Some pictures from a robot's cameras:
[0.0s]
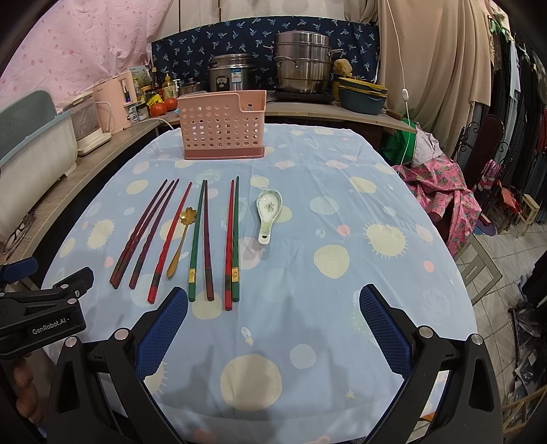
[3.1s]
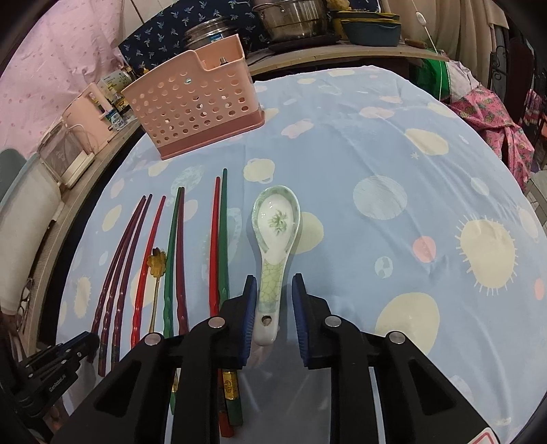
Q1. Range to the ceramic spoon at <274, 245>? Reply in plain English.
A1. I'd estimate 148 millimetres.

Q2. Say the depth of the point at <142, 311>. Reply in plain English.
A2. 157 millimetres.

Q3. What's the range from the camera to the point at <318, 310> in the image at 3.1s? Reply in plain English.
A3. Roughly 86 millimetres.

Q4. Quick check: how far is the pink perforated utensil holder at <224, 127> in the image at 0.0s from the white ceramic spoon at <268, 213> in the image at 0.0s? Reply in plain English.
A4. Roughly 226 millimetres in a straight line.

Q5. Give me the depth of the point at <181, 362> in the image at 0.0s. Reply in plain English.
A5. 154 millimetres.

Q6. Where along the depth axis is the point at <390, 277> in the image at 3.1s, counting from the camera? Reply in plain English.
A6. 119 millimetres, roughly.

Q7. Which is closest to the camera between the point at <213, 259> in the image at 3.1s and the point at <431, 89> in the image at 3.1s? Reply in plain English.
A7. The point at <213, 259> in the image at 3.1s, by the look of it.

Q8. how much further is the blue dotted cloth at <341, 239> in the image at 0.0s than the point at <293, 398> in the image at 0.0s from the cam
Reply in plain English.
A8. 137 millimetres.

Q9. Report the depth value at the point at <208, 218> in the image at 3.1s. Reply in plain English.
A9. 195 millimetres or so.

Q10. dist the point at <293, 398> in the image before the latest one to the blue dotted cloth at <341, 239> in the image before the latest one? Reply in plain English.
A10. My estimate is 203 millimetres.

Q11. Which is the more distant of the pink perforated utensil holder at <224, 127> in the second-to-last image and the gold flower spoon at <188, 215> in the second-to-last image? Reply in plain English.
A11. That would be the pink perforated utensil holder.

